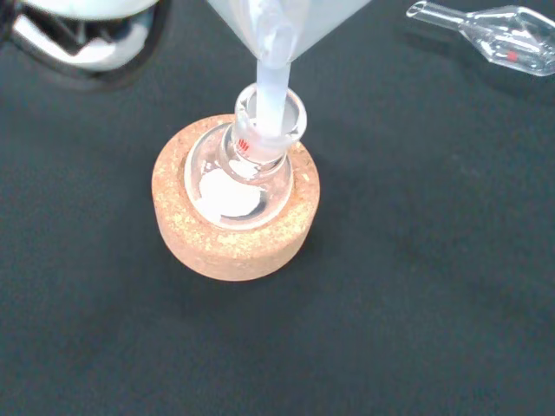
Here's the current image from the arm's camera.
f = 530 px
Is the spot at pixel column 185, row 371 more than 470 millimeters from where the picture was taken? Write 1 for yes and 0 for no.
0
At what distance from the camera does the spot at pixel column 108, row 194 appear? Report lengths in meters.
0.270 meters
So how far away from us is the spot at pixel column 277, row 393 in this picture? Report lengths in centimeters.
23.8 centimeters
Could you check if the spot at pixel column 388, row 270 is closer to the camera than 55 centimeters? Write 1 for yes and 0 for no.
1
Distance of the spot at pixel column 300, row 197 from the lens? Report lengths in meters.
0.253 meters
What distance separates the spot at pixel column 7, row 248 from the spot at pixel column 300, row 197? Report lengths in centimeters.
14.0 centimeters
